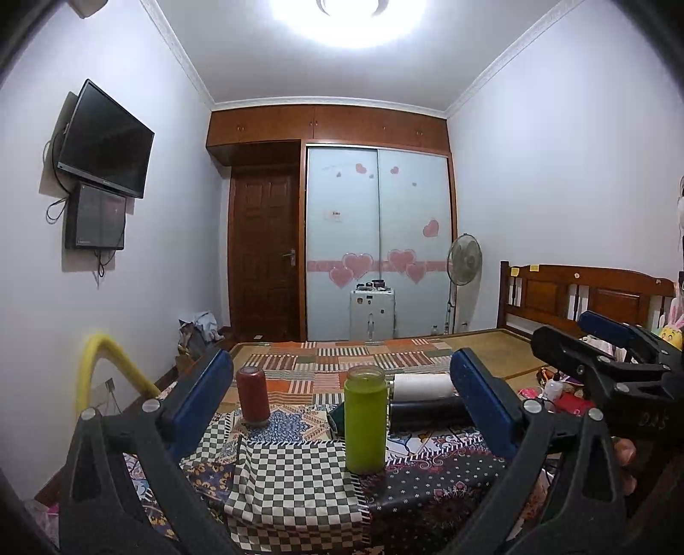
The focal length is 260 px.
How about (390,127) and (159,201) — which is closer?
(159,201)

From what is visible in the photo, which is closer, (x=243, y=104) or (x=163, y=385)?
(x=163, y=385)

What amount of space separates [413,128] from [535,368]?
2.44 meters

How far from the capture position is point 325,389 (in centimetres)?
98.2

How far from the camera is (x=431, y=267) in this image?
246.1 centimetres

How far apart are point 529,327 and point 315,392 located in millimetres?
1421

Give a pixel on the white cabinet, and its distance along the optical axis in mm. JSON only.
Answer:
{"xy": [372, 314], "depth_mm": 2046}

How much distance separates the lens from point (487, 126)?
1.69 meters

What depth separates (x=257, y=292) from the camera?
2888mm

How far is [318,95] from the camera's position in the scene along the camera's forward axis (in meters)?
2.17

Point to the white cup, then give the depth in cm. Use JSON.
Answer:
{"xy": [423, 387], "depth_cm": 48.7}

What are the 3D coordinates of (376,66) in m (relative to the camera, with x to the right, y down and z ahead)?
(0.281, -1.743, 1.670)

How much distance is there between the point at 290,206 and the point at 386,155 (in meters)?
1.21

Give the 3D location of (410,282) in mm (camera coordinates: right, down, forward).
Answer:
(641, 75, 2448)

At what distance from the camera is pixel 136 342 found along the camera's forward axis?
1171 mm

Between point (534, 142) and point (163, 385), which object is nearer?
point (534, 142)

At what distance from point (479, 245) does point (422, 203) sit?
0.70m

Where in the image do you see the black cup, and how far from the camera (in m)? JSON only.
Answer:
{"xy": [427, 412], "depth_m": 0.421}

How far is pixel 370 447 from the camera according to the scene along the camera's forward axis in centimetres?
31.2

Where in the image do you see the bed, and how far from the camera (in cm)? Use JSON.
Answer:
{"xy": [483, 345], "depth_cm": 139.4}

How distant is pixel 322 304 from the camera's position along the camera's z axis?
2.40 m

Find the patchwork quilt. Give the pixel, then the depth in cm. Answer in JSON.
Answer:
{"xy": [294, 482], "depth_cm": 29.5}
